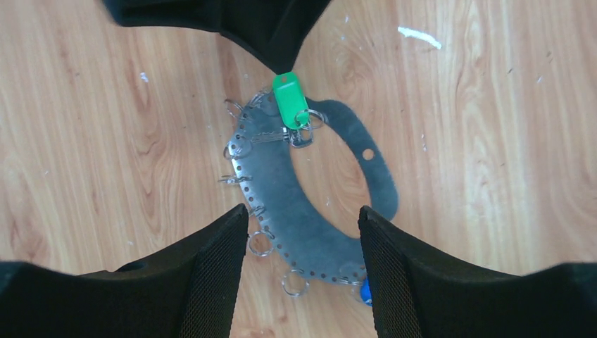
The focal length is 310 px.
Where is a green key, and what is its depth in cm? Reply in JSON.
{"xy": [291, 100], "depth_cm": 24.5}
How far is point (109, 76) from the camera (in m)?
0.29
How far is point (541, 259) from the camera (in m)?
0.22
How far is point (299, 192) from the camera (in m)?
0.26
